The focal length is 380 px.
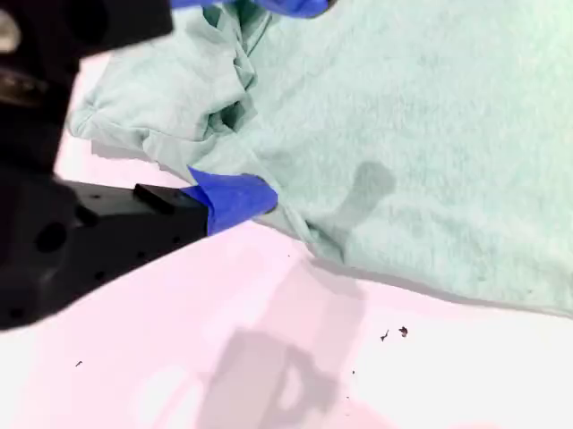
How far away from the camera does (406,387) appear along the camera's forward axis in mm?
112

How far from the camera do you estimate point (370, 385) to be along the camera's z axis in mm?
117

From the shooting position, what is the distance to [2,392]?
0.206 m

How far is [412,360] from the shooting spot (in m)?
0.114

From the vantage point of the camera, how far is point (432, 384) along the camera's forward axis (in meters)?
0.109

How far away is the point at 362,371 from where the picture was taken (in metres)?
0.120
